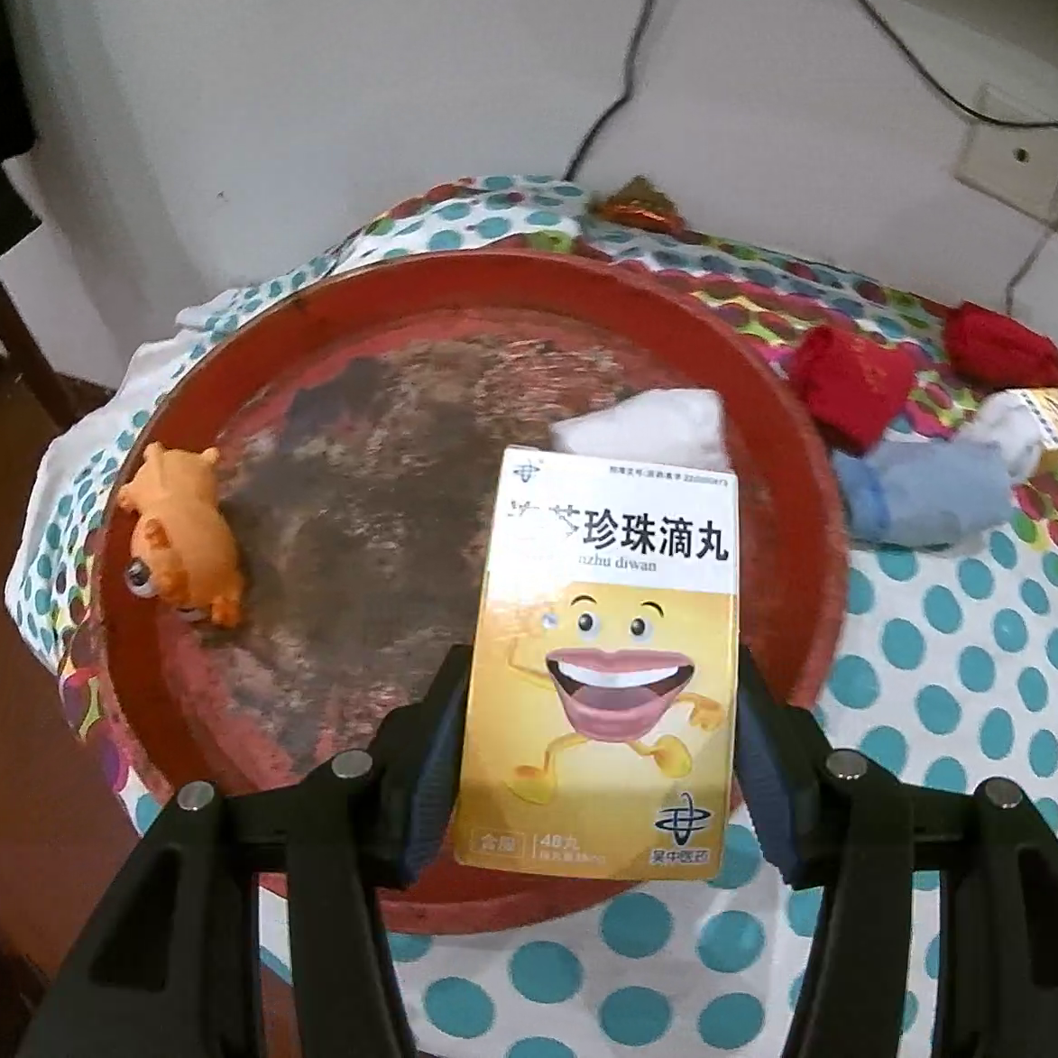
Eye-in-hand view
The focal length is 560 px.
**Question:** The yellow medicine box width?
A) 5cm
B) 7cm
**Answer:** A) 5cm

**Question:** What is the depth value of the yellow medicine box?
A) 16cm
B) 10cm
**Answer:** B) 10cm

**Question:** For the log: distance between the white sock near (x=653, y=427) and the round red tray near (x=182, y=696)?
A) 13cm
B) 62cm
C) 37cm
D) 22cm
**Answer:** D) 22cm

